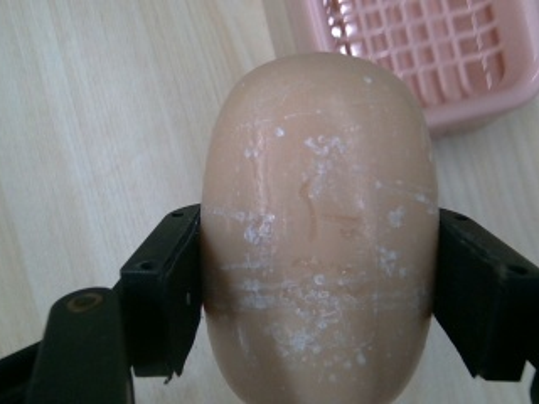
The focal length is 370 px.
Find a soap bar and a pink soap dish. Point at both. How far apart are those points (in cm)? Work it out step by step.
Soap bar: pixel (320, 219), depth: about 6.9 cm
Pink soap dish: pixel (462, 46), depth: about 15.0 cm
Gap in the image plane: about 9.6 cm
Depth gap = 15.0 - 6.9 = 8.1 cm
Distance = sqrt(gap in the image plane^2 + depth gap^2) = sqrt(9.6^2 + 8.1^2) = 12.6 cm
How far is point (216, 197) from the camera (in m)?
0.076
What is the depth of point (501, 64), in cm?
14.3
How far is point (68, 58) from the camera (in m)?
0.167
